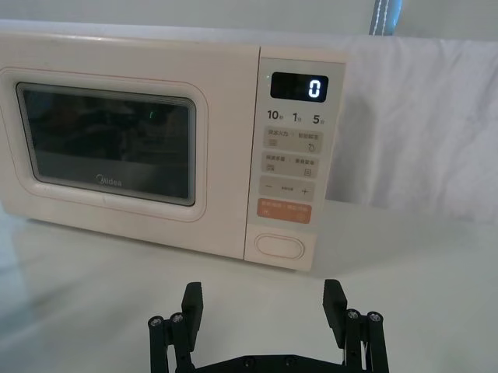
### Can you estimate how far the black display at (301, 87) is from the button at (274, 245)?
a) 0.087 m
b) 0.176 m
b)

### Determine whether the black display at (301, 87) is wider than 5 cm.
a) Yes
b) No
b)

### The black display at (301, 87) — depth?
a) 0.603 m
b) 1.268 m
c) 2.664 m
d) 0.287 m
d)

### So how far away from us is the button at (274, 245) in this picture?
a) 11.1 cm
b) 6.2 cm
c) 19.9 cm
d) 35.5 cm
d)

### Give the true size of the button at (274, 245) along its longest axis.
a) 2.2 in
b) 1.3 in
a)

